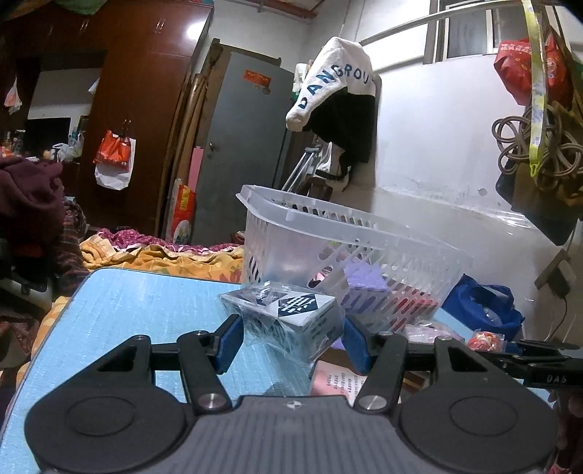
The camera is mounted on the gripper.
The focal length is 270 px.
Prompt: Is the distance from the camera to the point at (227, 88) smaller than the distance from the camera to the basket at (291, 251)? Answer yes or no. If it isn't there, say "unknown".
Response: No

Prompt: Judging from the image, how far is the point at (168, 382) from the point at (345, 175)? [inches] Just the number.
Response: 55.1

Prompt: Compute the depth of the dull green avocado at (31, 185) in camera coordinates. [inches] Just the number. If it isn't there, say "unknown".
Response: unknown

